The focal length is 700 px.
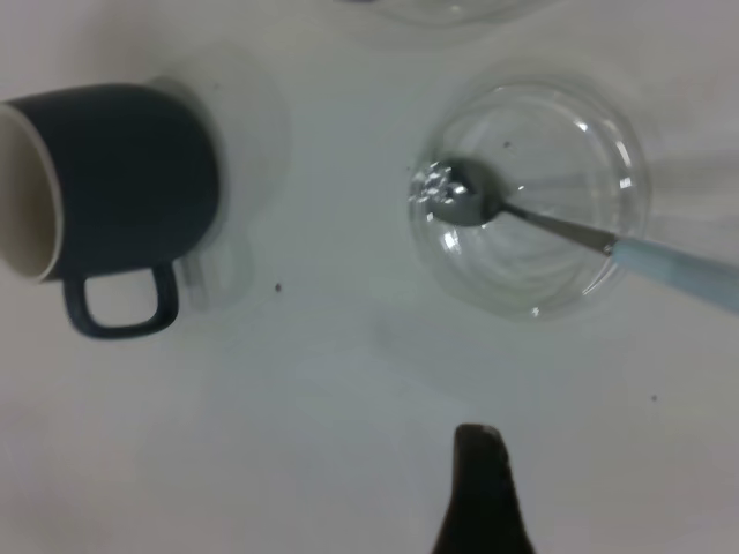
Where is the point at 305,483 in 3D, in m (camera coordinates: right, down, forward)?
(-0.031, 0.106, 0.373)

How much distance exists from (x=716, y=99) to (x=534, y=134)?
60 mm

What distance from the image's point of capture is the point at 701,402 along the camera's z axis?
9.41 inches

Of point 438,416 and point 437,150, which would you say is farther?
point 438,416

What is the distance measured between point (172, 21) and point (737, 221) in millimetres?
272

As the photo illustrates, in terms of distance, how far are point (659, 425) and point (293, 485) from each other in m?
0.201

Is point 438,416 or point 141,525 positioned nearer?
point 438,416

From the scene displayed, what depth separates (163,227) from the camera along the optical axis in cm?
33.4

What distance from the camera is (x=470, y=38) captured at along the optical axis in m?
0.262

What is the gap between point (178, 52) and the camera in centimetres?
35.4

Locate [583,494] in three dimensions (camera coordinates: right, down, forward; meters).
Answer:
(0.085, 0.082, 0.274)

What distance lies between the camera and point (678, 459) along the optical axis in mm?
248

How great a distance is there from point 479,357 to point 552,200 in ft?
0.237

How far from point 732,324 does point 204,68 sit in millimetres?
258

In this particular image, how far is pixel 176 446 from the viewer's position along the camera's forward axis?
43.8cm

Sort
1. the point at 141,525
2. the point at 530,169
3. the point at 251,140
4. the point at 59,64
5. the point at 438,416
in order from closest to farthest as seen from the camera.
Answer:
the point at 530,169 → the point at 438,416 → the point at 251,140 → the point at 59,64 → the point at 141,525

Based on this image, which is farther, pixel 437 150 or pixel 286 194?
pixel 286 194

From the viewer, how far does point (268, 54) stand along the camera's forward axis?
32.0 cm

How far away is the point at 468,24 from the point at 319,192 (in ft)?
0.327

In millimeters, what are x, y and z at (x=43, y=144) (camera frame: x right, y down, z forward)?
(-130, -56, 288)

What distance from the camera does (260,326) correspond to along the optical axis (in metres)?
0.365

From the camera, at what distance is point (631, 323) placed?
0.814 ft

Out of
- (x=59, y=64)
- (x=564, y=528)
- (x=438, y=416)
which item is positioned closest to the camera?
(x=564, y=528)
